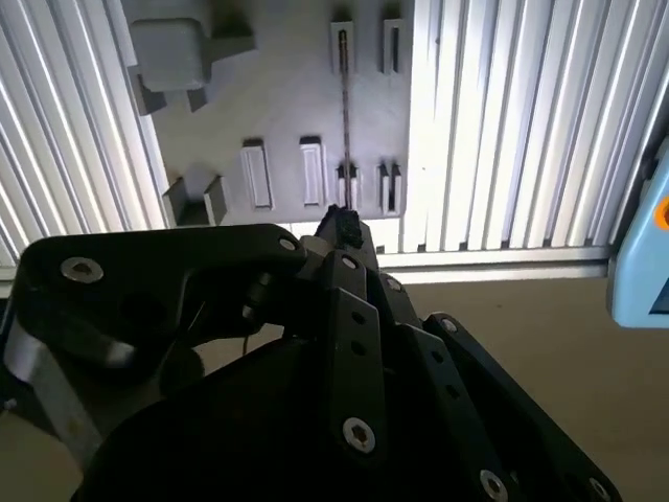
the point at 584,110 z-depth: 33 centimetres.
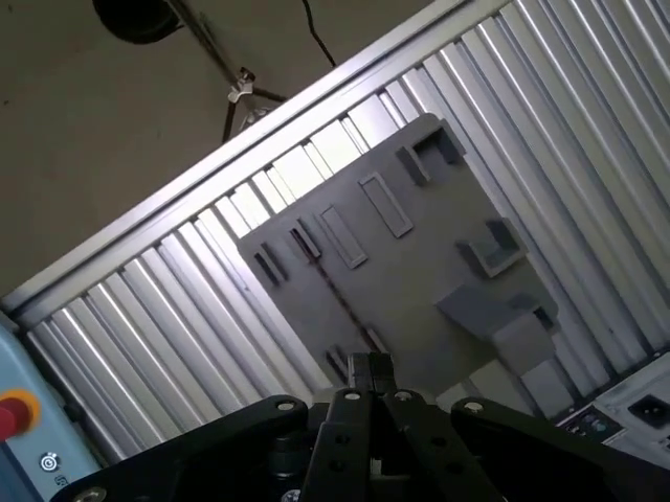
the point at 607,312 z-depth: 38 centimetres.
